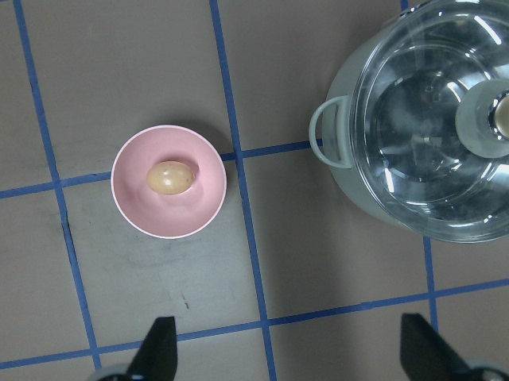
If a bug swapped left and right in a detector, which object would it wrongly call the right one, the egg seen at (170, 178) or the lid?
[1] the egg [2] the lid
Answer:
1
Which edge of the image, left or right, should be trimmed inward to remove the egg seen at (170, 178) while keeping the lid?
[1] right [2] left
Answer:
2
